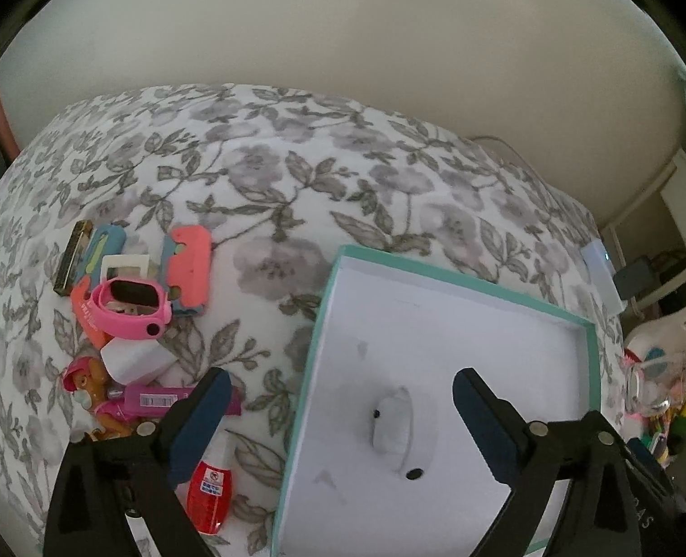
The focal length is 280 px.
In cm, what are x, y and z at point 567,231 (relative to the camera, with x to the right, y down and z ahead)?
(33.8, -7.7, 31.4)

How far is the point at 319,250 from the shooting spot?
223mm

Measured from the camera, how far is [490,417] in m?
0.073

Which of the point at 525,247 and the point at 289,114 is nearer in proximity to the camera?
the point at 525,247

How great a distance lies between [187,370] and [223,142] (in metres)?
0.247

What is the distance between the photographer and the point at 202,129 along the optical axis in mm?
281

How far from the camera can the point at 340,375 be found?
0.588 feet

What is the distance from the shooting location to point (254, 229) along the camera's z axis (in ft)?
0.730

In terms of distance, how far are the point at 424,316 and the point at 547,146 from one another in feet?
1.337

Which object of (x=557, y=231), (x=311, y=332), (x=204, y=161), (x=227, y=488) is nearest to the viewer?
(x=227, y=488)

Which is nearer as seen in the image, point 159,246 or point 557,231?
point 159,246

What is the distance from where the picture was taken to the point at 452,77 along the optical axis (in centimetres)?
30.8

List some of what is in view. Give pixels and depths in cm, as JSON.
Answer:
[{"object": "white gadget", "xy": [393, 428], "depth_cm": 15.0}, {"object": "watch", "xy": [131, 306], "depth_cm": 14.7}, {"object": "bed", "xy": [260, 172], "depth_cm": 25.4}]

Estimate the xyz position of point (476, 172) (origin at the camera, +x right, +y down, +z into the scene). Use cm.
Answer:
(17.6, -14.1, 31.7)

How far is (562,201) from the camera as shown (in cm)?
35.1

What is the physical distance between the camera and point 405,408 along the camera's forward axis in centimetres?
14.3

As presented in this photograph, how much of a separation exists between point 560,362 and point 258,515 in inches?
11.80

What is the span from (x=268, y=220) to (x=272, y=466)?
0.191m
